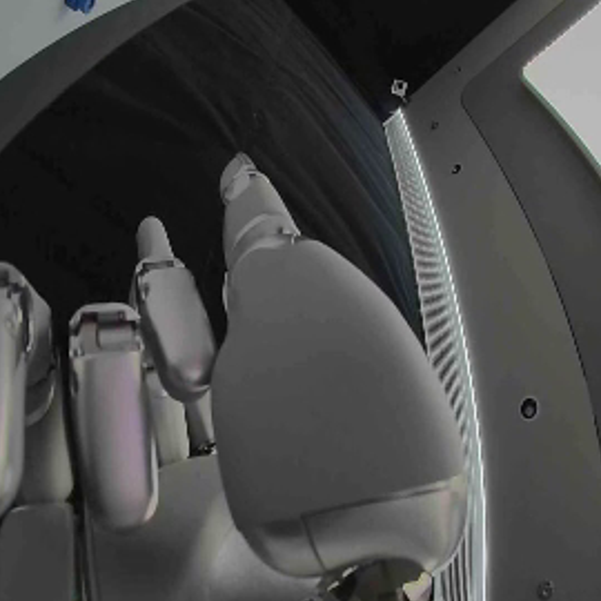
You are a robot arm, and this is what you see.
Operator: Estimate the camera's range to point (459, 257). Round it.
Robot: 1.9 m
Operator: how far point (45, 21) from point (355, 5)
Round it.
Robot: 3.2 m
Operator: Find the distance between point (461, 101) and the camera. Round it.
Robot: 2.4 m
